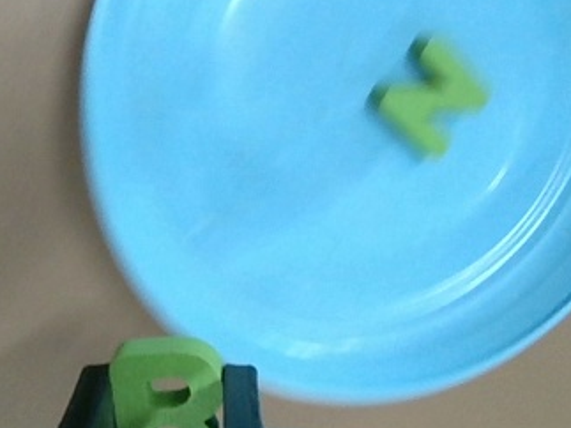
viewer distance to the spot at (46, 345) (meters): 0.219
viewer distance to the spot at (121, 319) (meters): 0.224
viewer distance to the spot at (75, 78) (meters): 0.195
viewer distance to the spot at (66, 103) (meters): 0.196
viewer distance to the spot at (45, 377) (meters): 0.223
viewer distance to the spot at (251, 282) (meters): 0.227
